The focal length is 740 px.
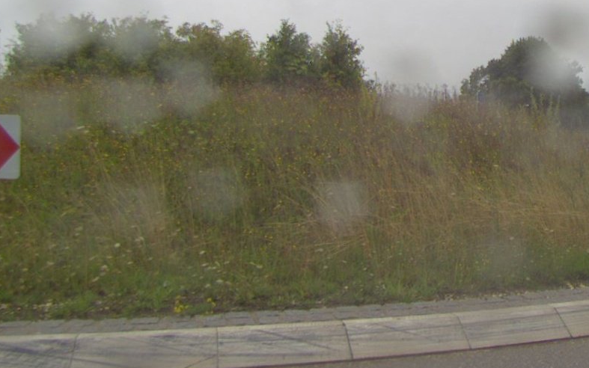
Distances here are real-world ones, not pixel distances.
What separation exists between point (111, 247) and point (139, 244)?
0.70 feet

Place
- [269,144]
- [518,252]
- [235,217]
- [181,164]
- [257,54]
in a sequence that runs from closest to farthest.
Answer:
[518,252], [235,217], [181,164], [269,144], [257,54]

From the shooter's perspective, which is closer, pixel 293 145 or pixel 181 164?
pixel 181 164

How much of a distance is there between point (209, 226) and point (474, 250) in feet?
8.09

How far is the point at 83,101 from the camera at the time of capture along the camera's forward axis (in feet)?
21.6

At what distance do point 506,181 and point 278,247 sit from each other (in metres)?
3.51

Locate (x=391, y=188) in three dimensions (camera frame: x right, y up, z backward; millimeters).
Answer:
(1078, -58, -8162)

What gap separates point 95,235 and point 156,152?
1.91 meters

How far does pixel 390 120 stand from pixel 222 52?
15.7 feet

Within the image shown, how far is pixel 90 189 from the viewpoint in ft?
21.9

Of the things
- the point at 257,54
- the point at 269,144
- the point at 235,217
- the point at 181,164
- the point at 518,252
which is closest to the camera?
the point at 518,252

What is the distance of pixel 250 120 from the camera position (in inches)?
375

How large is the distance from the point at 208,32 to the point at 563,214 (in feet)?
28.9

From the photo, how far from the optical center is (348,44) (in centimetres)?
1610

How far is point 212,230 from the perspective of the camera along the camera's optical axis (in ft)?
22.4

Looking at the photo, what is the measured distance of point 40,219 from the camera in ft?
21.6

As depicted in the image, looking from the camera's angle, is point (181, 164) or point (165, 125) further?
point (165, 125)

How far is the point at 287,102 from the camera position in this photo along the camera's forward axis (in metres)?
10.7

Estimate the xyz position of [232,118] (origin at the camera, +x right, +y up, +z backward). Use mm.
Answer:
(-803, 838, -9941)

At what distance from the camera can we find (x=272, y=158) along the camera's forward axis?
8144 millimetres

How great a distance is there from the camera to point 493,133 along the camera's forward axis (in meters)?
10.6

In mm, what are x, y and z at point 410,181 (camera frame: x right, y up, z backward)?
(1384, 22, -8710)
